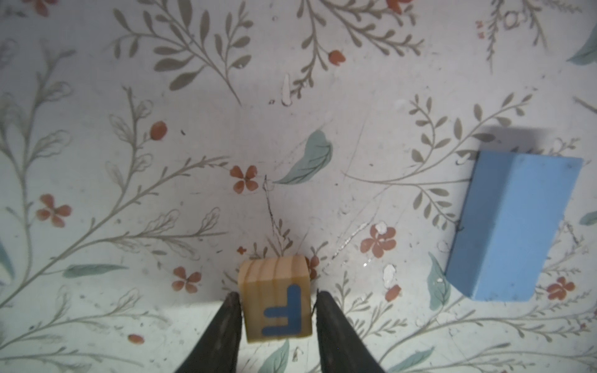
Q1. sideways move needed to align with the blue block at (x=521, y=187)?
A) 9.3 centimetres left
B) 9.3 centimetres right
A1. B)

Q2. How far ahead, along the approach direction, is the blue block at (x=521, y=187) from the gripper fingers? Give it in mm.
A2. 9 millimetres

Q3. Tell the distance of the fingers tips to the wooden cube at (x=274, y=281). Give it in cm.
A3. 1.5 centimetres

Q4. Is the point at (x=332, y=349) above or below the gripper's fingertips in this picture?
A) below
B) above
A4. A)

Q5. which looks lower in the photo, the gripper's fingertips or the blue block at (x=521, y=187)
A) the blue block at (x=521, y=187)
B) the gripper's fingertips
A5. B)

